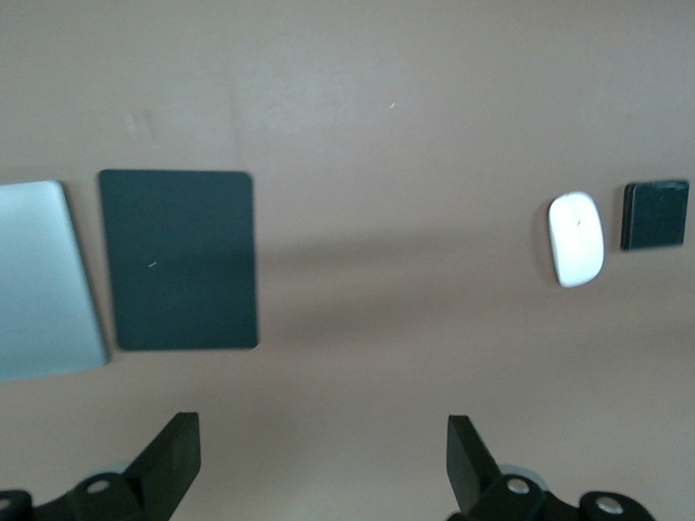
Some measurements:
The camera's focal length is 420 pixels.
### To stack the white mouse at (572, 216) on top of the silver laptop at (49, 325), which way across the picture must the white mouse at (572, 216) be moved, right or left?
left

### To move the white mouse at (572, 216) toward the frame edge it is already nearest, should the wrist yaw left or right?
left

